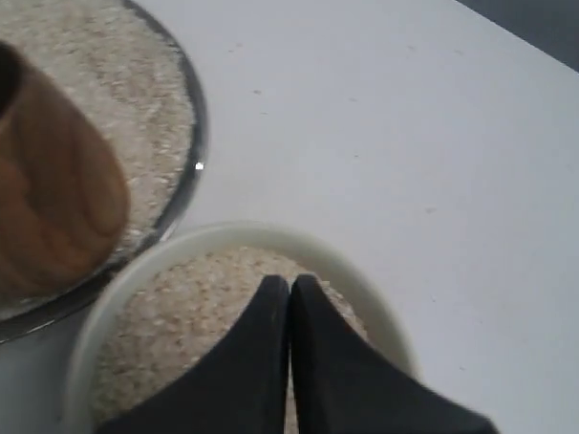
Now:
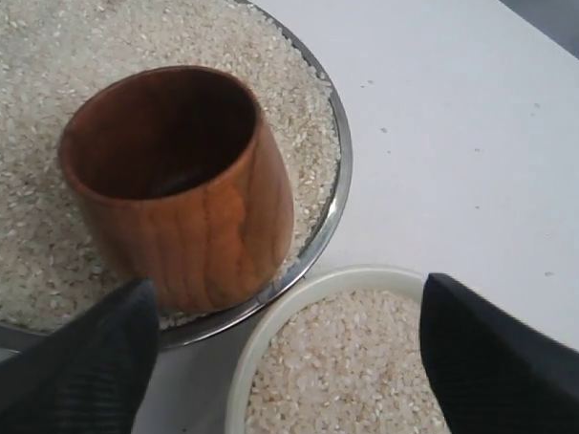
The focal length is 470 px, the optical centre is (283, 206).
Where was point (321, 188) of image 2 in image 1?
[176, 156]
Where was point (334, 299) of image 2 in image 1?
[188, 262]
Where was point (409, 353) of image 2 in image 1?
hidden
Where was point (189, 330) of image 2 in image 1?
[33, 320]
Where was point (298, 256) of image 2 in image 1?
[154, 226]
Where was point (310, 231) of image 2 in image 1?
[168, 200]
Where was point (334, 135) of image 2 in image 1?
[188, 100]
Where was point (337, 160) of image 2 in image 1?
[192, 125]
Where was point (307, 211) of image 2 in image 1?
[164, 181]
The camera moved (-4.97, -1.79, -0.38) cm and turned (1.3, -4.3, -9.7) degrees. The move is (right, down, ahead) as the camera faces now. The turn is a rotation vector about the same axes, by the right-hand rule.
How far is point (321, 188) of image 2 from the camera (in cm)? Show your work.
Same point in image 1: (176, 156)
Lens distortion: small
Corrected for the turn = (176, 156) rotated by (-1.3, 4.3, 9.7) degrees = (221, 153)
Shift in x = 221 - 321 = -100 px
Pixels from centre = 221 - 283 = -62 px
Depth = (focal length * move right - pixels from centre * move ahead) / shift = (470 * (-4.97) - (-62) * (-0.38)) / (-100) = (-2335.9 - 23.56) / (-100) = -2359.46 / (-100) = 23.6 cm
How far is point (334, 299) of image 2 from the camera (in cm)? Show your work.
Same point in image 1: (188, 262)
Lens distortion: small
Corrected for the turn = (188, 262) rotated by (-1.3, 4.3, 9.7) degrees = (215, 258)
Shift in x = 215 - 334 = -119 px
Pixels from centre = 215 - 283 = -68 px
Depth = (focal length * move right - pixels from centre * move ahead) / shift = (470 * (-4.97) - (-68) * (-0.38)) / (-119) = (-2335.9 - 25.84) / (-119) = -2361.74 / (-119) = 19.8 cm
